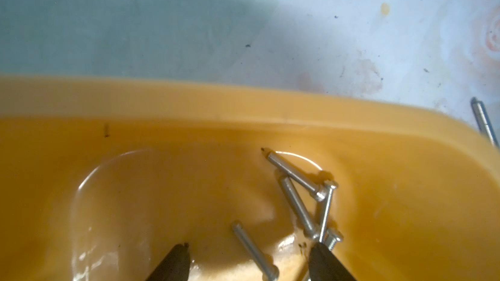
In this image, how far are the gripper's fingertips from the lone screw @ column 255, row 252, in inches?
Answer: around 0.3 inches
